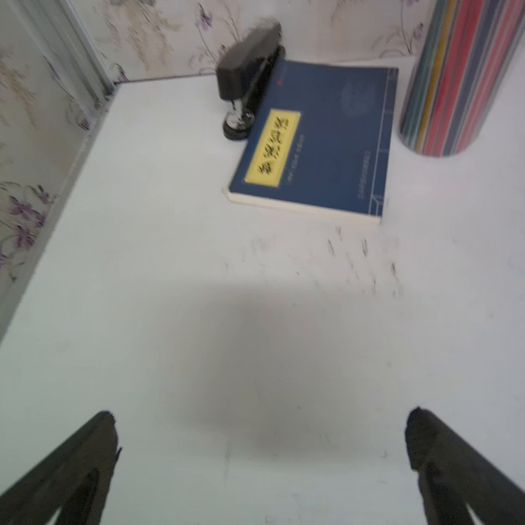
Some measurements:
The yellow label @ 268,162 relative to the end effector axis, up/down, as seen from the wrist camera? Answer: Up 41 mm
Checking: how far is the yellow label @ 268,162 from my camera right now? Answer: About 263 mm
